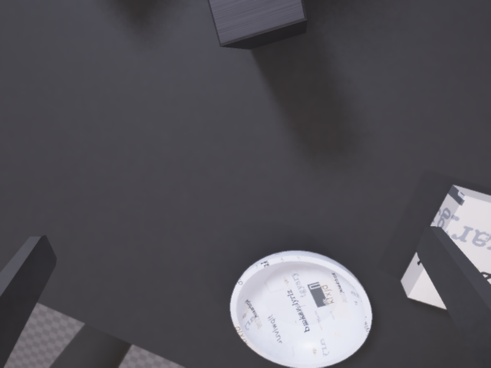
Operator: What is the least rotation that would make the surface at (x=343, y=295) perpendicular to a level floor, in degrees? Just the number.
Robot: 60
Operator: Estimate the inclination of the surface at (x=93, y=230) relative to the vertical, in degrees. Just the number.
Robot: 90
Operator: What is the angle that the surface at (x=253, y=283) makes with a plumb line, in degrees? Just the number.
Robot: 53
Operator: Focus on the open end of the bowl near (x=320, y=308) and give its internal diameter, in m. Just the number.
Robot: 0.08
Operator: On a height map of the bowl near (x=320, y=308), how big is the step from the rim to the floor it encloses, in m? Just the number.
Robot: 0.02
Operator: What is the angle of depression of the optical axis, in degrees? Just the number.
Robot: 67
